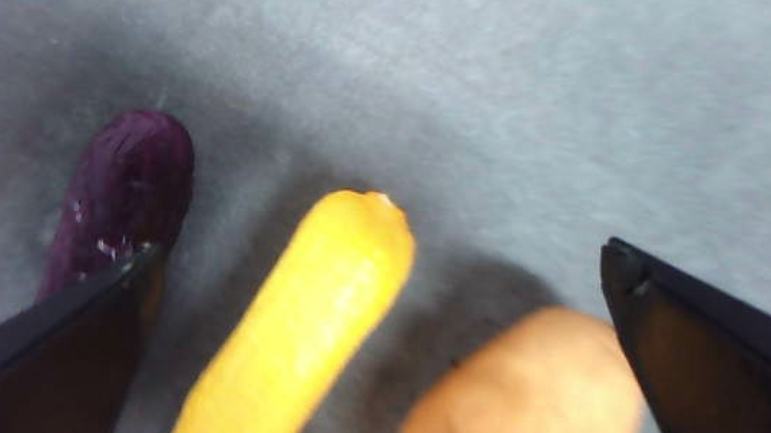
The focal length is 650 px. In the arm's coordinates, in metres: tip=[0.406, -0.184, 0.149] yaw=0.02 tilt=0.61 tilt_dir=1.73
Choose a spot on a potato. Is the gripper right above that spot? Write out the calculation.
Potato: pixel (523, 395)
Spot straight below the gripper: (419, 279)
Gap right in the picture ≈ 0.020 m
Gap up in the picture ≈ -0.014 m
Picture right, in the arm's axes = (cos(yaw), sin(yaw)) = (cos(0.02), sin(0.02)) = (1.000, 0.020)
Picture up, in the arm's axes = (-sin(yaw), cos(yaw)) = (-0.020, 1.000)
Move = gap right × picture right + gap up × picture up = 0.020 × (1.000, 0.020) + (-0.014) × (-0.020, 1.000) = (0.020, -0.014) m
Target = tip + move = (0.406, -0.184) + (0.020, -0.014) = (0.426, -0.198) m
Length of the move = √(0.020² + (-0.014)²) = 0.024 m
Lined up (within 0.02 m)? 0.024 ≥ 0.02, so no
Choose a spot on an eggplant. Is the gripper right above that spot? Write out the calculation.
Eggplant: pixel (125, 195)
Spot straight below the gripper: (419, 279)
Gap right in the picture ≈ -0.105 m
Gap up in the picture ≈ 0.030 m
Picture right, in the arm's axes = (cos(yaw), sin(yaw)) = (cos(0.02), sin(0.02)) = (1.000, 0.020)
Picture up, in the arm's axes = (-sin(yaw), cos(yaw)) = (-0.020, 1.000)
Move = gap right × picture right + gap up × picture up = -0.105 × (1.000, 0.020) + 0.030 × (-0.020, 1.000) = (-0.106, 0.028) m
Target = tip + move = (0.406, -0.184) + (-0.106, 0.028) = (0.300, -0.156) m
Length of the move = √((-0.106)² + 0.028²) = 0.110 m
Lined up (within 0.02 m)? 0.110 ≥ 0.02, so no
